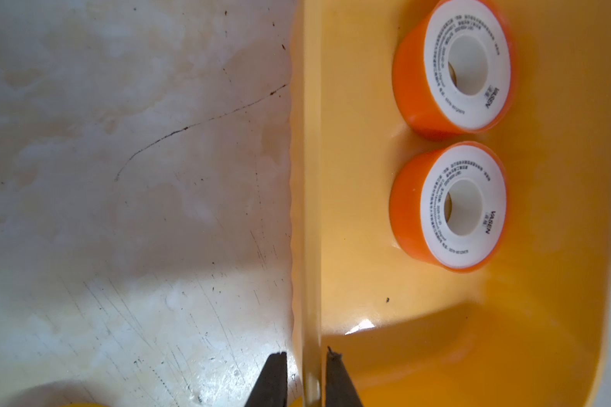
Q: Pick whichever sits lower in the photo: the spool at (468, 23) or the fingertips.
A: The fingertips
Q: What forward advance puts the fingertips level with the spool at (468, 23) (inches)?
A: Around 4.5 inches
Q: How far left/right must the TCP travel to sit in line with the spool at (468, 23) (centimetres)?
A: 9.4 centimetres right
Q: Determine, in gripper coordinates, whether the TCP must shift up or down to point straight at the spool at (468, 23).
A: Up
